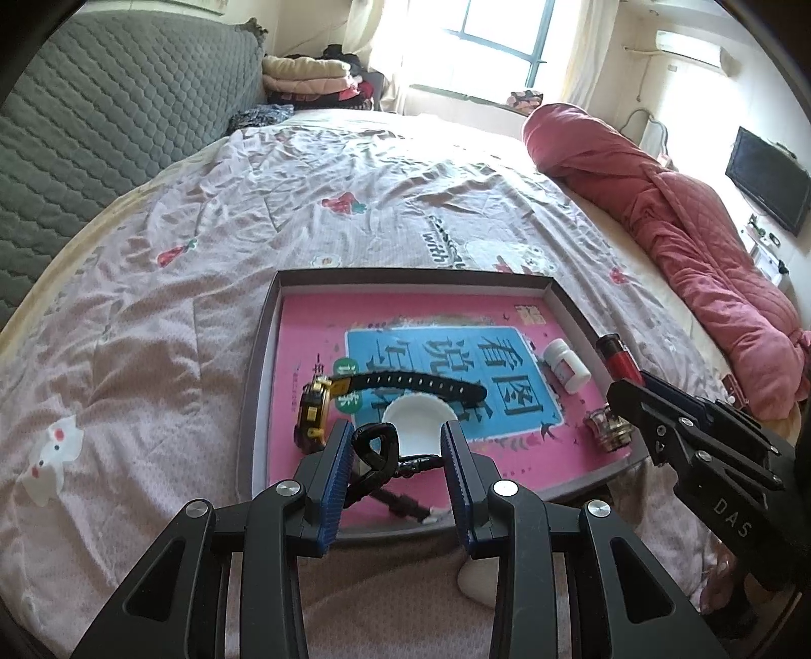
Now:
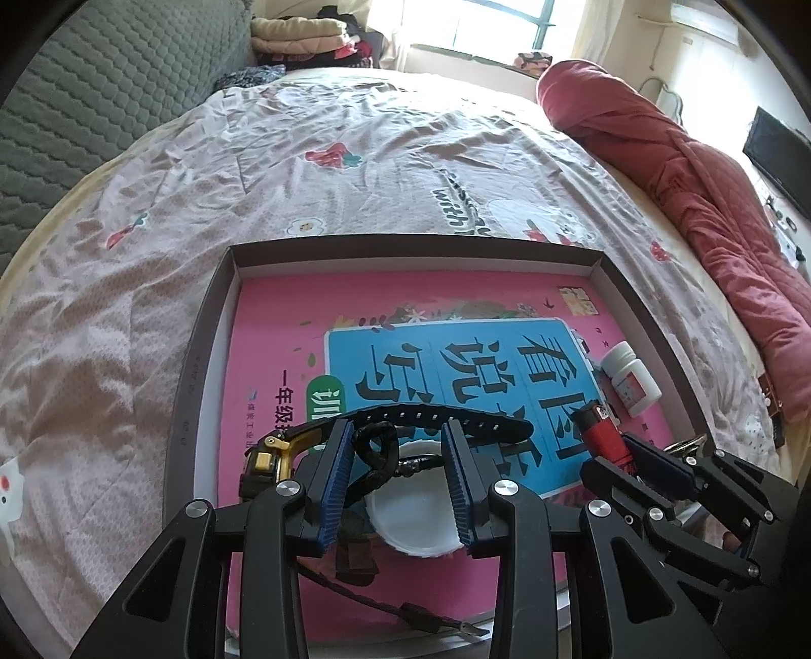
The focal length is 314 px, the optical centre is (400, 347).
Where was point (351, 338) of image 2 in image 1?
[362, 335]
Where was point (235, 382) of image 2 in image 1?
[284, 360]
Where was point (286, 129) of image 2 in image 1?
[303, 176]
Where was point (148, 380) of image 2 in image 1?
[215, 357]
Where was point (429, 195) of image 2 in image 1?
[419, 238]
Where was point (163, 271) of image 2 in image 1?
[218, 285]
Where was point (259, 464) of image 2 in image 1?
[312, 389]
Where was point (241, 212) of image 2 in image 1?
[276, 246]
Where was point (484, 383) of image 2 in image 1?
[452, 365]
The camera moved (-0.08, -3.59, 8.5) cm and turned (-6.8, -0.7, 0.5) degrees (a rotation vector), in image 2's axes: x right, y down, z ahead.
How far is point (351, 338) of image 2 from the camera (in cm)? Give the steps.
Same point in image 1: (362, 335)
Lens distortion: small
Corrected for the turn = (362, 335) rotated by (6.8, 0.7, -0.5) degrees = (365, 298)
Parallax in y = 298 - 338 = -40 px
Pixels from centre = 298 - 347 = -49 px
Depth = (focal length * move down - pixels from centre * move ahead) / parallax = (314 * (-3.59) - (-49) * 8.5) / (-40) = (-1127.26 - (-416.5)) / (-40) = -710.76 / (-40) = 17.8 cm
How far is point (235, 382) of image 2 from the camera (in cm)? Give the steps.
Same point in image 1: (284, 360)
Lens distortion: too large to triangulate
Depth by eye ~ 15.0 cm
